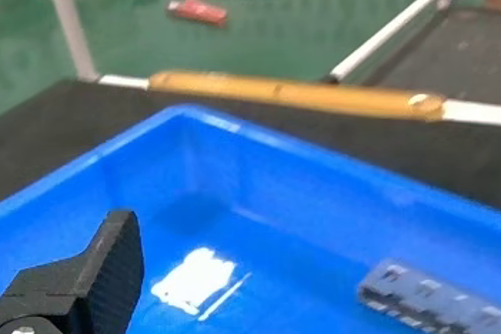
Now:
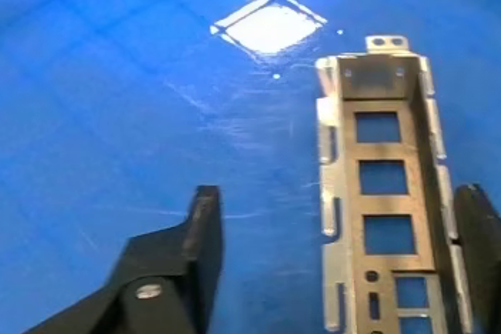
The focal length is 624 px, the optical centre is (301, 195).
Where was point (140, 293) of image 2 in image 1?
on the gripper
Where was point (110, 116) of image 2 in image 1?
out of view
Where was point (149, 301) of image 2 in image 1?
on the gripper
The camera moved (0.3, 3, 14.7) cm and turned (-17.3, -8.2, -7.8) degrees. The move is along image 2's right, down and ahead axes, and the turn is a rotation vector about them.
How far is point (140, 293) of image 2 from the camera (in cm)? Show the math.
Match in image 1: it moves with the camera, so can't triangulate
Depth by eye ≈ 11.7 cm
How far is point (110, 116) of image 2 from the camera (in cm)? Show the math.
Match in image 1: out of view, so can't triangulate
Depth by eye ≈ 21.2 cm
